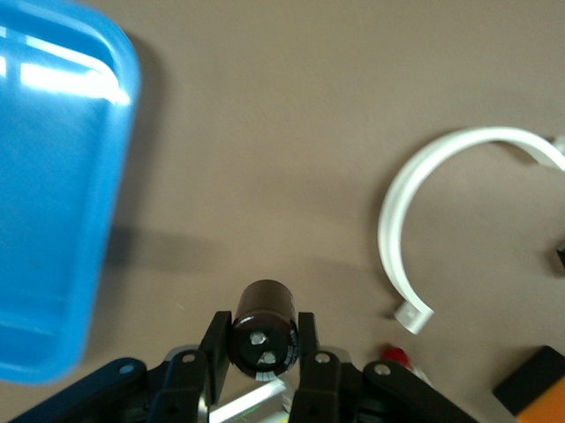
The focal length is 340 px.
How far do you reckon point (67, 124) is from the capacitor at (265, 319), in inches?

It's about 8.2 in.

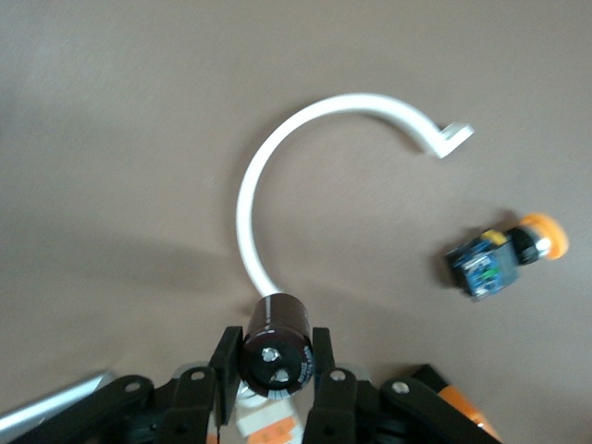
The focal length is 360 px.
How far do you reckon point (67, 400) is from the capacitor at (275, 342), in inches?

It's about 7.6 in.

